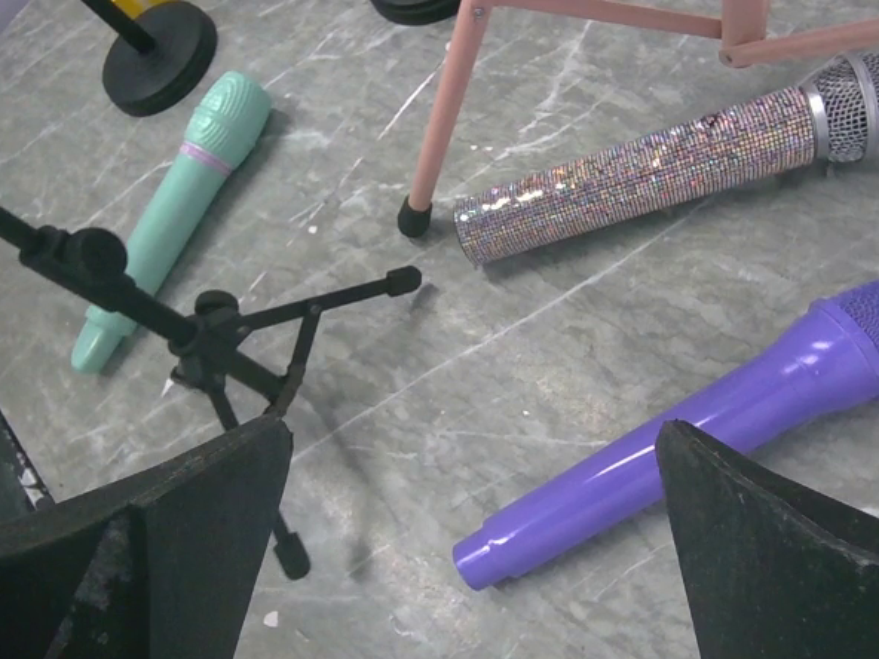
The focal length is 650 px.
[request] What is the lateral distance, with direction, from the gripper tips to the purple microphone at (863, 340), in inches?
[reply] Something like 6.1 in to the right.
[request] What is the lateral distance, with direction, from the gripper tips to the glittery microphone at (836, 117), in inches?
[reply] Something like 6.5 in to the right.
[request] Teleop check — nudging the hand 7.6 in forward, would it still be short of the purple microphone at (863, 340)? Return a boolean.
[reply] False
[request] How deep is the glittery microphone at (836, 117) relative to the fingertips, in the gripper's pointing direction, in inches?
[reply] The glittery microphone at (836, 117): 7.6 in.
